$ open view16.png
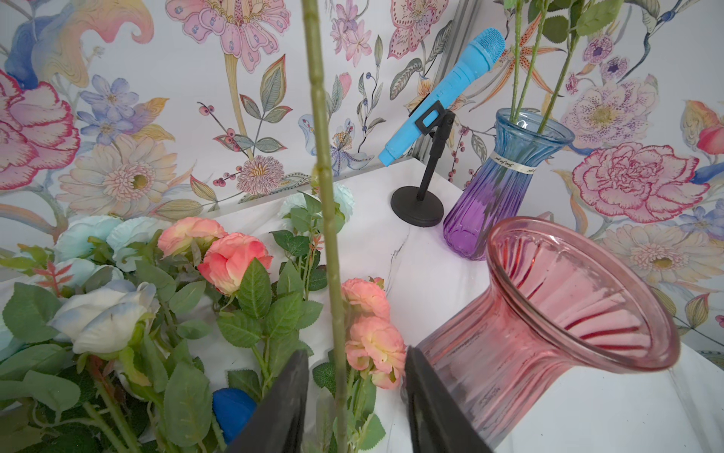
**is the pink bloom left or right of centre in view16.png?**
left

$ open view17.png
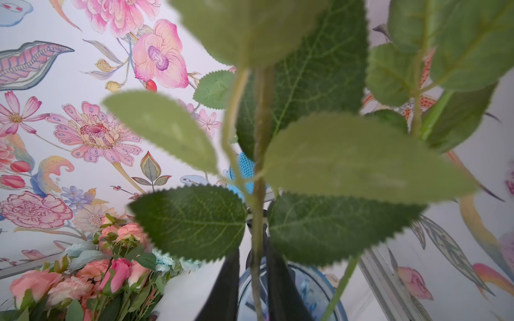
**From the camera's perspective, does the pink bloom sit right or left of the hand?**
left

